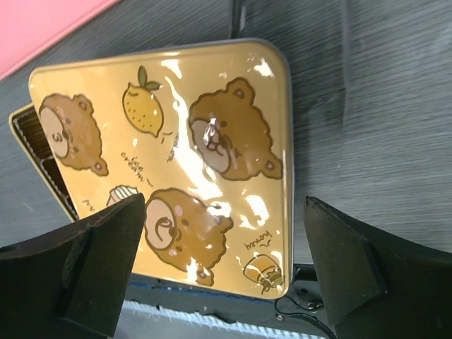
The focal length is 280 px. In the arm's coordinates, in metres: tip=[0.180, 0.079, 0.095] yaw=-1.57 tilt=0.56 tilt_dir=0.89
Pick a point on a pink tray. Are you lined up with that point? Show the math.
Pink tray: pixel (33, 25)
Going straight down, the gripper lands at: (241, 179)
Error right in the picture: about -0.228 m
Error up in the picture: about 0.076 m
Picture right, in the arm's axes = (cos(yaw), sin(yaw)) = (cos(-1.57), sin(-1.57)) = (0.001, -1.000)
Picture up, in the arm's axes = (-sin(yaw), cos(yaw)) = (1.000, 0.001)
Move = error right * picture right + error up * picture up = -0.228 * (0.001, -1.000) + 0.076 * (1.000, 0.001) = (0.076, 0.228) m
New position = tip + move = (0.180, 0.079) + (0.076, 0.228) = (0.256, 0.307) m
Length of the move = sqrt(0.076^2 + 0.228^2) = 0.240 m
Lined up (within 0.02 m)? 0.240 >= 0.02, so no
